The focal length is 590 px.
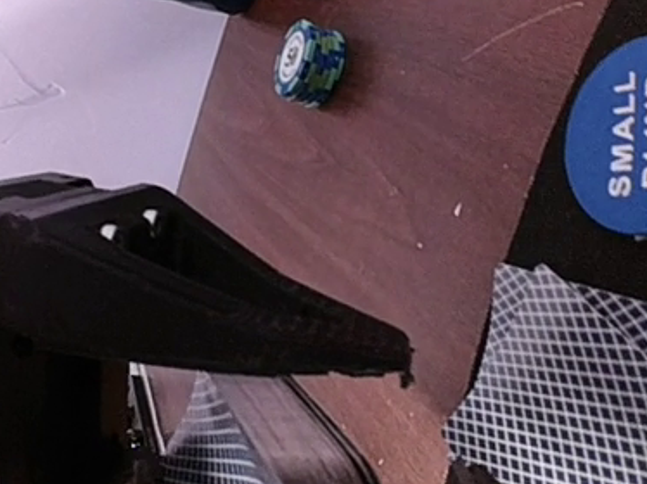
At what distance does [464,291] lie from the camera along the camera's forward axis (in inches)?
7.17

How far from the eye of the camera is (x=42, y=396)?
11.4cm

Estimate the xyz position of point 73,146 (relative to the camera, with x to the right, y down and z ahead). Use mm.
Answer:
(-249, -93, 543)

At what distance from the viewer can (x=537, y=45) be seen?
0.17 metres

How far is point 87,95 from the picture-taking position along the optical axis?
52.7 centimetres

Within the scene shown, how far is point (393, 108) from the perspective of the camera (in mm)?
233

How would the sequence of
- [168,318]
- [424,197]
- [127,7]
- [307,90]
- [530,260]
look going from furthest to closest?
[127,7] > [307,90] > [424,197] > [530,260] > [168,318]

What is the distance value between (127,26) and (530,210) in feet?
1.55

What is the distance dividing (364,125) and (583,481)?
173 mm

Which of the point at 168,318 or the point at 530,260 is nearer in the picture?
the point at 168,318

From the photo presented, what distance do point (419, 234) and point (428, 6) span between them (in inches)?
3.64

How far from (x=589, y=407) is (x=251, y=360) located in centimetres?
8.2

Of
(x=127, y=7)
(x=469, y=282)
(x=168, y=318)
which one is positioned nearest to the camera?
(x=168, y=318)

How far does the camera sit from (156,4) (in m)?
0.51

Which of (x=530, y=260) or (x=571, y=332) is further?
(x=530, y=260)

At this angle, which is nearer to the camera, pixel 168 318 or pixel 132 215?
pixel 168 318

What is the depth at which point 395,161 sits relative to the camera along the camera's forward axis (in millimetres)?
228

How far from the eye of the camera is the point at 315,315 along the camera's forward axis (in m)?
0.12

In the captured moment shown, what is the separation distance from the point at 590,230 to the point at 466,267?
0.05 metres

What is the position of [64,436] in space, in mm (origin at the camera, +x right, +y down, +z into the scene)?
(-67, 53, 140)

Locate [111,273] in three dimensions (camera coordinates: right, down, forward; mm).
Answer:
(-35, 6, 94)

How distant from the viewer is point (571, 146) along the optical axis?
0.467ft

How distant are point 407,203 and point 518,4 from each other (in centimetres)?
8.2
